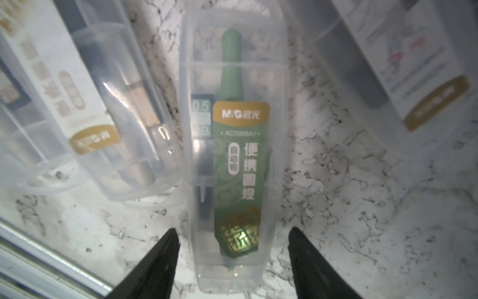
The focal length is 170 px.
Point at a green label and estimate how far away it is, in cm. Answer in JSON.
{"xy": [233, 155], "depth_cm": 7.0}
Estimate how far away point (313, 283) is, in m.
0.065
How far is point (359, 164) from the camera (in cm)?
9.3
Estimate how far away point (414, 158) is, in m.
0.092
